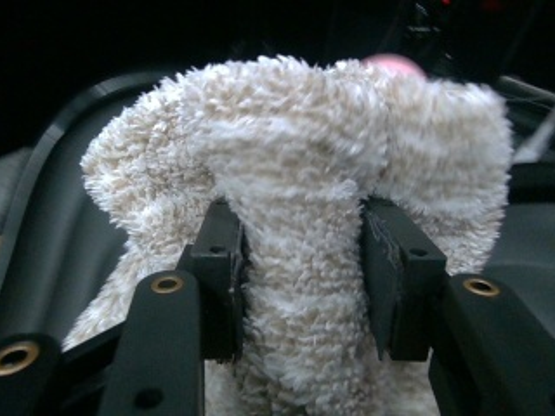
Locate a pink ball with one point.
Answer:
(392, 61)

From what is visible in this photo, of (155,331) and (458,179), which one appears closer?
(155,331)

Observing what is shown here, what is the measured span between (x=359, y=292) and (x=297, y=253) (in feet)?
0.06

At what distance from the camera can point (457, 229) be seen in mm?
127

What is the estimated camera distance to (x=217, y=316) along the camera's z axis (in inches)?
3.17

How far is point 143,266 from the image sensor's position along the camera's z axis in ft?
0.38

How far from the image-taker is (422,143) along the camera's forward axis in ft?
0.37

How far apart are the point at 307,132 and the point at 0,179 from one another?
134.4cm

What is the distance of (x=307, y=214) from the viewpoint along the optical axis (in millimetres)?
95

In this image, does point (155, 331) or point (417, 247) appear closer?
point (155, 331)

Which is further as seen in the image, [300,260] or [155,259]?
[155,259]

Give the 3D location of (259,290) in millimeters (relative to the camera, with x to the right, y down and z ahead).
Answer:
(-5, 20, 92)

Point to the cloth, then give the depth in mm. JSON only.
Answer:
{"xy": [304, 156], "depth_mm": 96}

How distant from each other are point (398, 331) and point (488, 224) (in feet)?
0.22

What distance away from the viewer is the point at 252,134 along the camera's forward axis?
95 mm

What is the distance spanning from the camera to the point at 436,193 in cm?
12.2

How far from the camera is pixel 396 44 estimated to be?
134.1 cm

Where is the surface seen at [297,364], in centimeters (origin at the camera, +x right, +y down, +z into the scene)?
(0.5, 3.6, 8.8)
